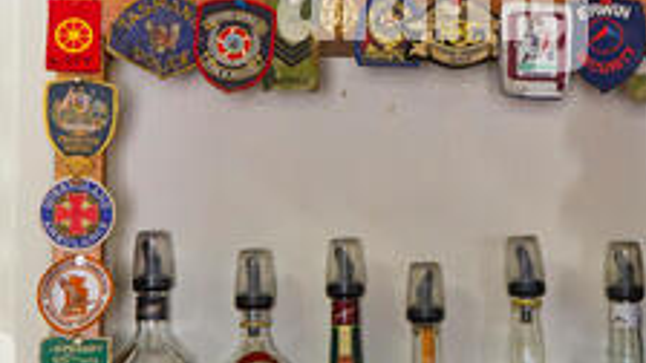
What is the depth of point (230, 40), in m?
2.051
